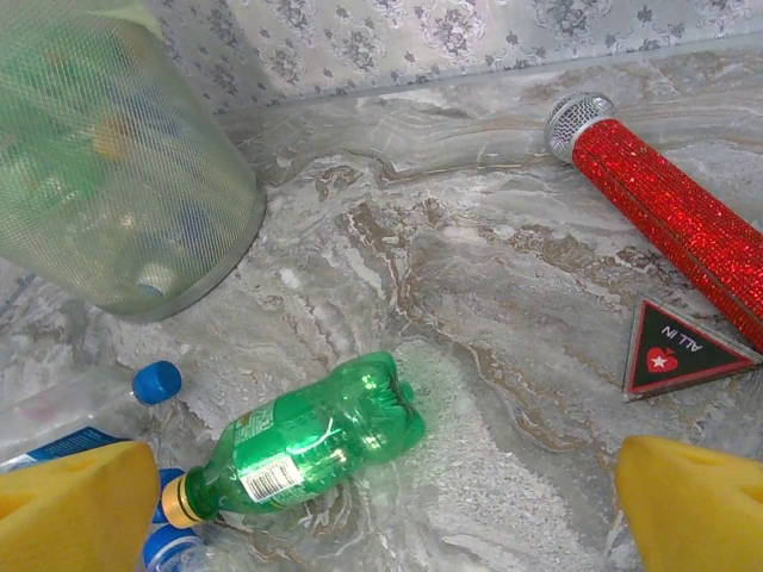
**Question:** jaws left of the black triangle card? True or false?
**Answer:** True.

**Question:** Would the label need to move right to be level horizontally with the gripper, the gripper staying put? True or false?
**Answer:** True.

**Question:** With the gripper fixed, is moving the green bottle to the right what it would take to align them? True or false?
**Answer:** True.

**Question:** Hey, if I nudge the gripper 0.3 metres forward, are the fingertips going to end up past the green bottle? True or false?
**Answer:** True.

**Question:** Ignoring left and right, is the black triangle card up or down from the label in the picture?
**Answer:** Up.

